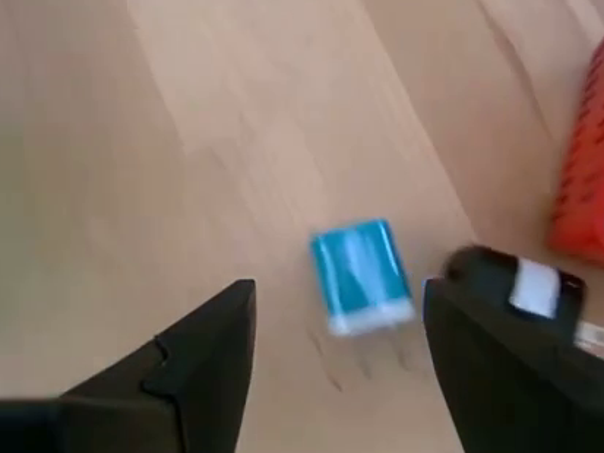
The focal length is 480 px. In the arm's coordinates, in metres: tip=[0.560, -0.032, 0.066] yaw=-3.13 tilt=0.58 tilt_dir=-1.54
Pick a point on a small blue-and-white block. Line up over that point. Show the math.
Small blue-and-white block: at (360, 276)
Going straight down, the gripper lands at: (338, 306)
Error right in the image ≈ 0.007 m
Error up in the image ≈ 0.009 m
Image right, in the arm's axes = (cos(yaw), sin(yaw)) = (cos(-3.13), sin(-3.13)) = (-1.000, -0.012)
Image up, in the arm's axes = (-sin(yaw), cos(yaw)) = (0.012, -1.000)
Move = error right × image right + error up × image up = 0.007 × (-1.000, -0.012) + 0.009 × (0.012, -1.000) = (-0.007, -0.009) m
Goal = tip + move = (0.560, -0.032) + (-0.007, -0.009) = (0.553, -0.041) m
Length of the move = √((-0.007)² + (-0.009)²) = 0.011 m
Already lined up (within 0.02 m)? 0.011 < 0.02, so yes
